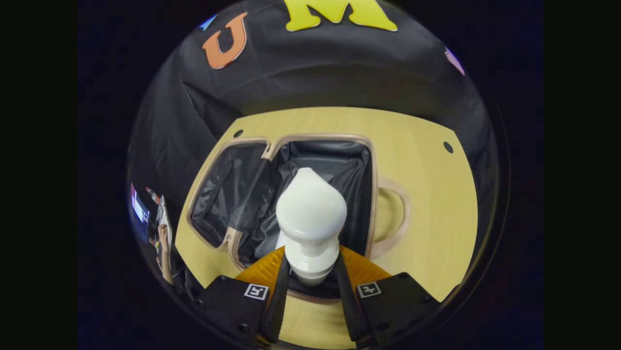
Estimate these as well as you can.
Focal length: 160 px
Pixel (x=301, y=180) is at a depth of 9.7 cm.
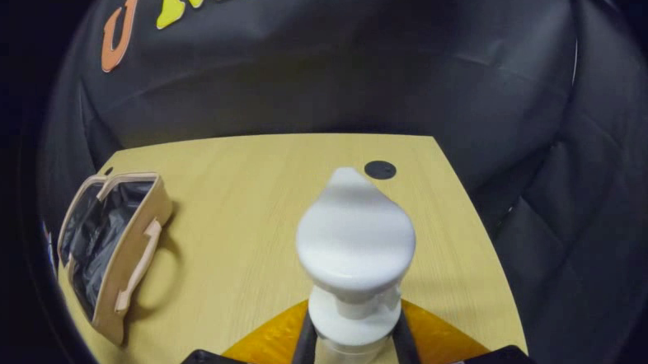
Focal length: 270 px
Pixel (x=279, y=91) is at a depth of 56.7 cm.
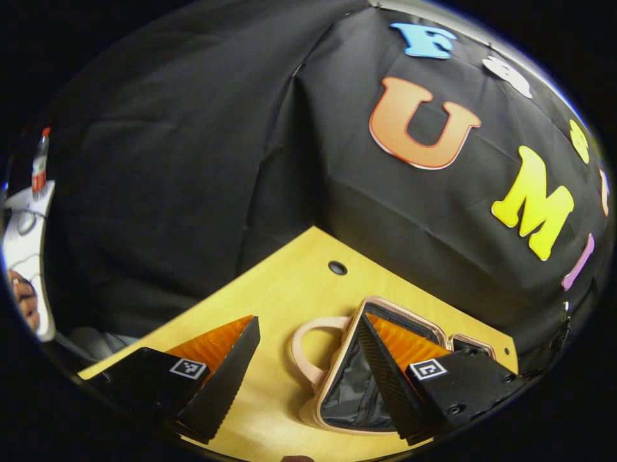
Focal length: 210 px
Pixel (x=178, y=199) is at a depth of 50.3 cm.
